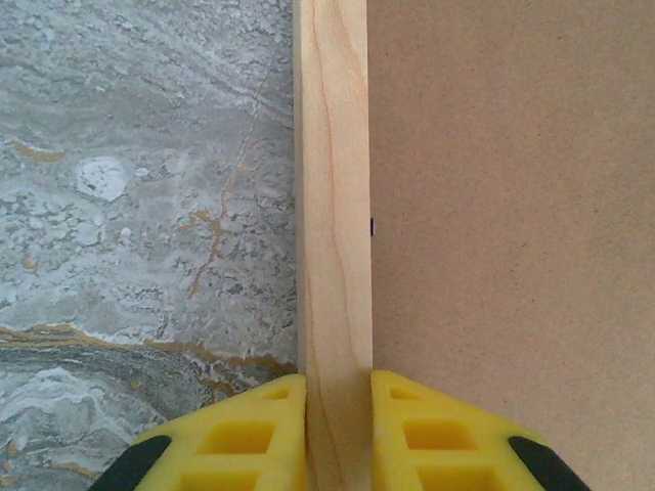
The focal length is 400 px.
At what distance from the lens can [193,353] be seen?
96 millimetres

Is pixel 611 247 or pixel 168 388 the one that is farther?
pixel 611 247

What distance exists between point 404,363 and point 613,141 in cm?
9.1

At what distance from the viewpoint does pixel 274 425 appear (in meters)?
0.068

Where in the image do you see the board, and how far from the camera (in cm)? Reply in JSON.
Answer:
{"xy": [512, 205], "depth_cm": 11.2}

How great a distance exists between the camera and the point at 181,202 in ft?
0.312

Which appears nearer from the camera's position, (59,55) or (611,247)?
(59,55)

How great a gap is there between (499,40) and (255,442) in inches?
4.67

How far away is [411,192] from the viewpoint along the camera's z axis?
0.107m

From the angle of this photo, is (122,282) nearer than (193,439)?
No

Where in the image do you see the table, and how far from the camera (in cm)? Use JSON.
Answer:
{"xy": [143, 205], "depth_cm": 9.3}

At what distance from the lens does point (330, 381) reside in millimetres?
88

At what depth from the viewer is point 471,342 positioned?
10.9 centimetres

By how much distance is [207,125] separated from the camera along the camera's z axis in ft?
0.316

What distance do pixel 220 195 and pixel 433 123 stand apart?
5.9 centimetres

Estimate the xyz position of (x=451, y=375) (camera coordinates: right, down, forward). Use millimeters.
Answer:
(32, 35, 108)

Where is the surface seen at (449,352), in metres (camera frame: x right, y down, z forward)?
(0.032, 0.029, 0.108)

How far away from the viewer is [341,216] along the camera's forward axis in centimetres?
8.9
